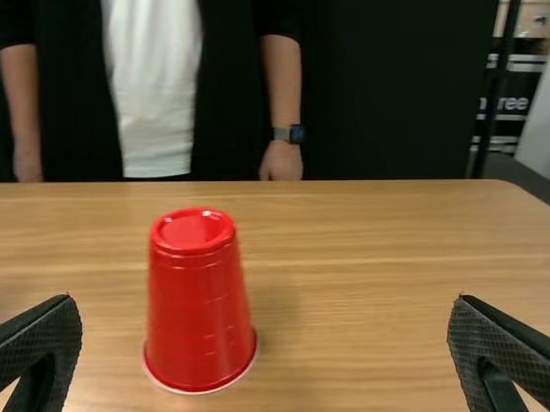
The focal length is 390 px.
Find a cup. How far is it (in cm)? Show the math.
Location: (201, 342)
Edges: (200, 208), (200, 393)
Size in the image = 393 - 208 = 185 px
True size ≈ 13.8 cm
Depth = focal length · true size / size in the image = 390 · 13.8 / 185 = 29.1 cm
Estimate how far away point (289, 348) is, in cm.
32.3
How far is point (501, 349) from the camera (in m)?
0.07
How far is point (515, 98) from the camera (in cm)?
228.1
